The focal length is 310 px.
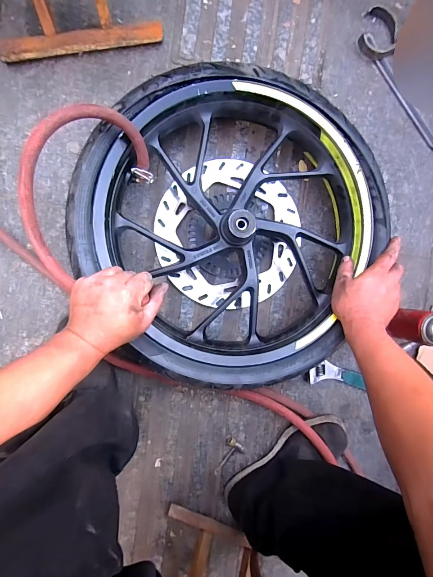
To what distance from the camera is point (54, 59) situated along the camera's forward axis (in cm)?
57.9

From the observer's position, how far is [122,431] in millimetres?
403

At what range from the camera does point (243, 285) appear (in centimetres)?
53.3

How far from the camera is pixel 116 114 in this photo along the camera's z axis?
17.00 inches

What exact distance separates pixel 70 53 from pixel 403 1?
0.693 m

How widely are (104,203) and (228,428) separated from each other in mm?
481

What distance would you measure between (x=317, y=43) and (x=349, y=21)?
90 millimetres

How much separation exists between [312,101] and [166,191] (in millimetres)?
296

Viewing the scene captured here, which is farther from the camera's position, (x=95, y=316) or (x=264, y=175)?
(x=264, y=175)

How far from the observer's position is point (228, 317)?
62.4cm

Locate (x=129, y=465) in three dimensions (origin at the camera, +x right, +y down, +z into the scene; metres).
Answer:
(-0.169, 0.343, 0.603)

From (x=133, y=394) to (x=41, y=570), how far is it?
43.5cm

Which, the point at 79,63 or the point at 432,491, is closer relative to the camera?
the point at 432,491

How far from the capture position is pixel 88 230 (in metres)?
0.469

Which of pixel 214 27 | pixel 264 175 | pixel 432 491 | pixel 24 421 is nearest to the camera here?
pixel 432 491

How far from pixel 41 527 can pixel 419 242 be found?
78.5 cm

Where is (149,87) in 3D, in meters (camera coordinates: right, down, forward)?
(-0.103, -0.306, 0.474)

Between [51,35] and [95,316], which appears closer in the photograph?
[95,316]

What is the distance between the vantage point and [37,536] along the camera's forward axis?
0.615ft

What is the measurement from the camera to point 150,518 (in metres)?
0.616

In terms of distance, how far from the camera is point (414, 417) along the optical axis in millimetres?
316

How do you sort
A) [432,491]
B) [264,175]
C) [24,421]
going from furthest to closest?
[264,175]
[24,421]
[432,491]

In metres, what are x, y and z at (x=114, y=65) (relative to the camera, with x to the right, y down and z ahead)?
(-0.195, -0.424, 0.590)
